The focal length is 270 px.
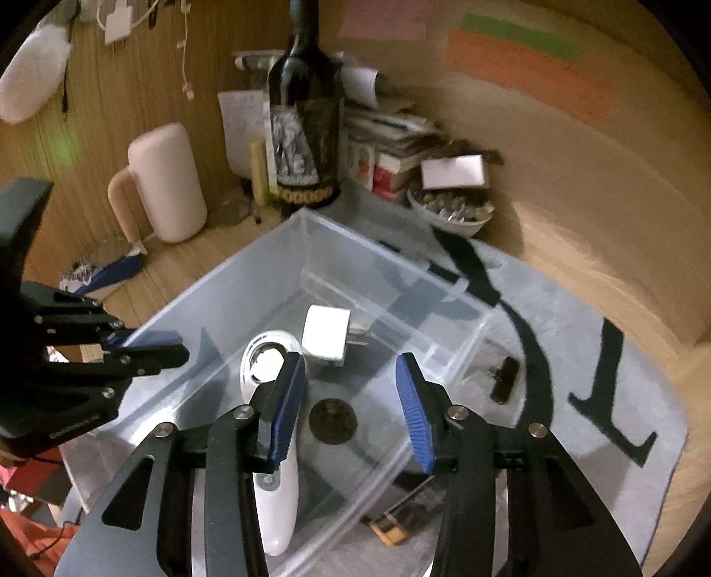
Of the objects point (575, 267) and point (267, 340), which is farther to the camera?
point (575, 267)

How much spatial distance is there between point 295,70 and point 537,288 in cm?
34.4

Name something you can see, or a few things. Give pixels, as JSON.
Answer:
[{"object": "clear bin", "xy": [391, 462]}]

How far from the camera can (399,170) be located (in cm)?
28.1

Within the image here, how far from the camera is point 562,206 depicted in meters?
0.255

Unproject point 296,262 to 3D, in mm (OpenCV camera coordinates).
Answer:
(-45, -29, 232)

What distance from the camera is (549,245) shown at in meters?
0.295

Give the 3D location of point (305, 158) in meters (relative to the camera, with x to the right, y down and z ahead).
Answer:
(-0.044, -0.137, 0.248)

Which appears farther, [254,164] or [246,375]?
[254,164]

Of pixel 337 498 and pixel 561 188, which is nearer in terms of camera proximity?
pixel 337 498

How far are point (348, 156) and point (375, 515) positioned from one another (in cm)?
35.1

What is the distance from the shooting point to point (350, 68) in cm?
21.1

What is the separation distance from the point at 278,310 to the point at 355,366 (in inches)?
3.34

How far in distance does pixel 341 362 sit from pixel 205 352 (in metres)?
0.107

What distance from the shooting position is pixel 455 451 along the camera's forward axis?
6.2cm

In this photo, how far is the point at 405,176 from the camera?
11.75 inches

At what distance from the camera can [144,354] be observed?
0.130 metres

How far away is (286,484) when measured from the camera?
0.431 ft
